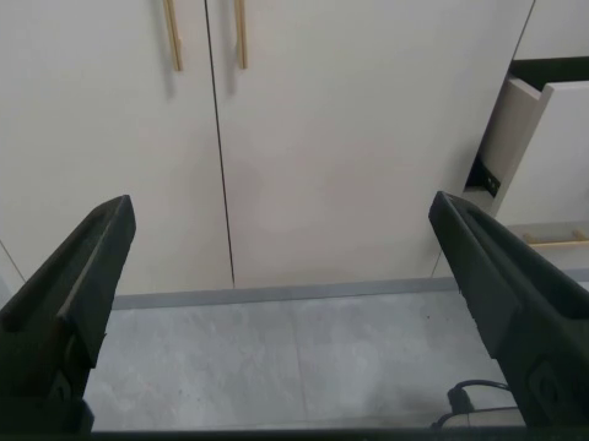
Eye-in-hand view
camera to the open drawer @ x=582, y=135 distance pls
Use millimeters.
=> 563 mm
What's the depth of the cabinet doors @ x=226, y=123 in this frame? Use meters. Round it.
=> 0.57 m
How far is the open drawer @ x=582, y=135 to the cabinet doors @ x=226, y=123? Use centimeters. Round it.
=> 48 cm
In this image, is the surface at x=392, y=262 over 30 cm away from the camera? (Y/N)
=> Y
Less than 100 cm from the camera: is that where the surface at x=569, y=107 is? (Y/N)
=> Y
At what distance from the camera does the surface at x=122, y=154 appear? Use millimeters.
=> 577 mm
